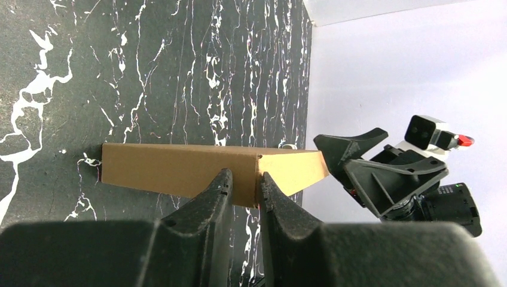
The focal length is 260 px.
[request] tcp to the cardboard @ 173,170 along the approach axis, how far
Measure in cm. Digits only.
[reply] 1.4
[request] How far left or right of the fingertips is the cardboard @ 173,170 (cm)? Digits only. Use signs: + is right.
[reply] -4.7
